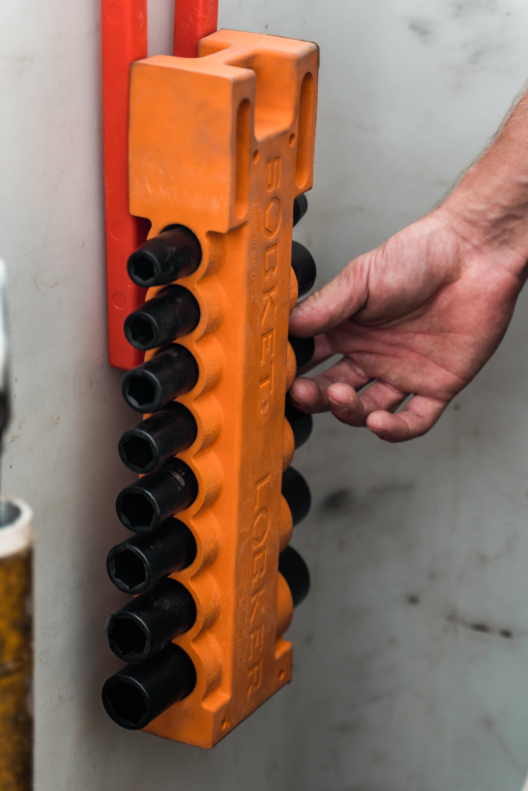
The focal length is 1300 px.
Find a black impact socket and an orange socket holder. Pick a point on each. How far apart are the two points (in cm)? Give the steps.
Black impact socket: pixel (149, 687), depth ≈ 72.5 cm
Orange socket holder: pixel (240, 340), depth ≈ 70.4 cm
Gap across the image ≈ 20.0 cm
Depth gap = 72.5 - 70.4 = 2.1 cm
Total distance = sqrt(gap across the image^2 + depth gap^2) = sqrt(20.0^2 + 2.1^2) = 20.1 cm
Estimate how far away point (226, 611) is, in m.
0.76
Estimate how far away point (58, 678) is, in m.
0.77
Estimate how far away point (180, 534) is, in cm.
72.7
